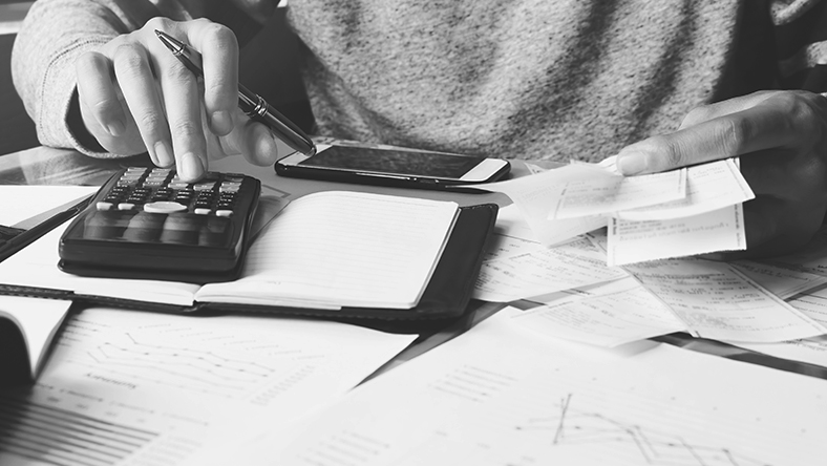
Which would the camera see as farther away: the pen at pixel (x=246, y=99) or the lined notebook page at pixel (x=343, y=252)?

Looks like the pen.

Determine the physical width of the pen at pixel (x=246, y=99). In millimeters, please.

About 12 millimeters, judging by the image.

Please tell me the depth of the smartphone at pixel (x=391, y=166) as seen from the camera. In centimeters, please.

I'd estimate 65.9 centimeters.

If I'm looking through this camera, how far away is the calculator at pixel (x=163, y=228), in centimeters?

Roughly 47.9 centimeters from the viewpoint.

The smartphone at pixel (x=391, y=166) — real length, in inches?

6.1 inches end to end.

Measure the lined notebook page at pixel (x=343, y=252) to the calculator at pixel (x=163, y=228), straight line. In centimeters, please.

Best guess: 8.9 centimeters.

